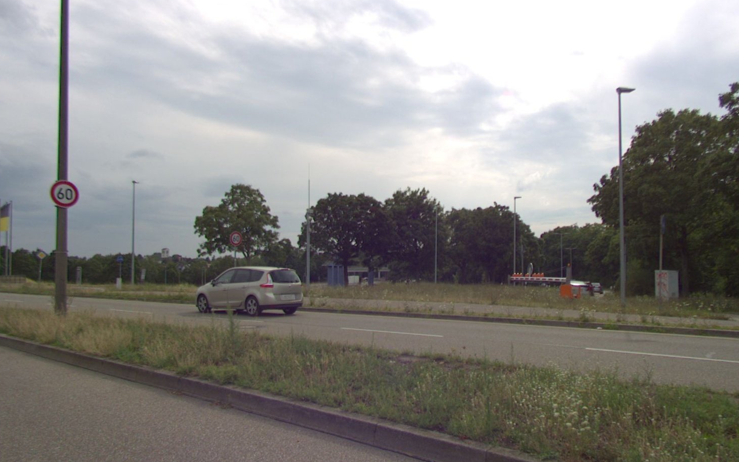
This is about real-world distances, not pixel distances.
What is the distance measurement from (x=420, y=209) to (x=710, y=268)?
103ft

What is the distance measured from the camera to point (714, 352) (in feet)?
26.4

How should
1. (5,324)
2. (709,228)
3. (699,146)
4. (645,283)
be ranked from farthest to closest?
(645,283) → (709,228) → (699,146) → (5,324)

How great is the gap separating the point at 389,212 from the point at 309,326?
45.9 metres

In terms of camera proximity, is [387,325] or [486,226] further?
[486,226]

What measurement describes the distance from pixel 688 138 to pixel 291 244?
37.5m

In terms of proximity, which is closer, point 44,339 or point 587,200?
point 44,339

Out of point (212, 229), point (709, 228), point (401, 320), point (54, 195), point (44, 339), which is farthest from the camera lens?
point (212, 229)

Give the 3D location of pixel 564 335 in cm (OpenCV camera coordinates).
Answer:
(407, 212, 1027)

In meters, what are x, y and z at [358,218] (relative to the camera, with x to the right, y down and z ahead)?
(-1.17, -1.30, 53.91)

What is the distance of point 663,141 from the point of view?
31.6 metres

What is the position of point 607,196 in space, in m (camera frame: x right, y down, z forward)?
(17.00, -2.41, 35.31)

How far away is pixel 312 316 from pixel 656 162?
107 ft

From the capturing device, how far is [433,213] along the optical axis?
62.8 meters

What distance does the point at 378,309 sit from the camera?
16.9 meters

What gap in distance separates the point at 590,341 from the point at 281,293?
9.23 m

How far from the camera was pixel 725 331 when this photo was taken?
10.8 m

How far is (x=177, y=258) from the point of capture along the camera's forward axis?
158ft

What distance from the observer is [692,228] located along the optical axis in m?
34.6

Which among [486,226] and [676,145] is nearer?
[676,145]

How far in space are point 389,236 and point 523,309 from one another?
40422 mm

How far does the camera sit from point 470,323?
1320 cm

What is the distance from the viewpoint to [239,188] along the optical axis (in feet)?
171
